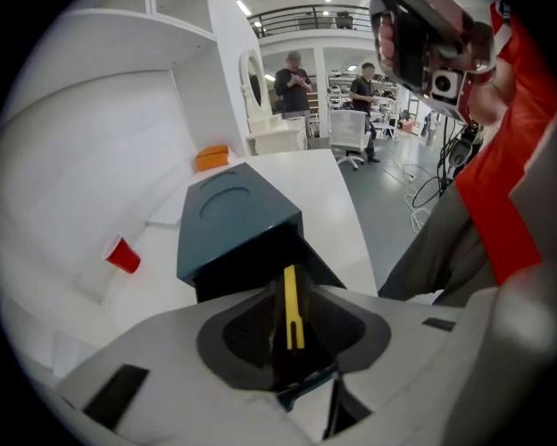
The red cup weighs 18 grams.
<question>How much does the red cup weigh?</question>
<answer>The red cup weighs 18 grams.</answer>
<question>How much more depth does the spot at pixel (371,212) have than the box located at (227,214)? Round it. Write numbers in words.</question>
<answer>One hundred one centimetres.</answer>
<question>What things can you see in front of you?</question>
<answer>I can see a dark teal box-like object, a red cup on its side, an orange item, a white vanity with a mirror, a white chair and some people.</answer>
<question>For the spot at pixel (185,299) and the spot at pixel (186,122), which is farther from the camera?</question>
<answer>The spot at pixel (186,122).</answer>
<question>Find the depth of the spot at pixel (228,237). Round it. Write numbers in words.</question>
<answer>Thirteen centimetres.</answer>
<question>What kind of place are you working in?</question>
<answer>I am at a white tabletop in a large indoor workspace with a grey floor and an upper level with a railing.</answer>
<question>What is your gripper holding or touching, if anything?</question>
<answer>A dark teal box-like object</answer>
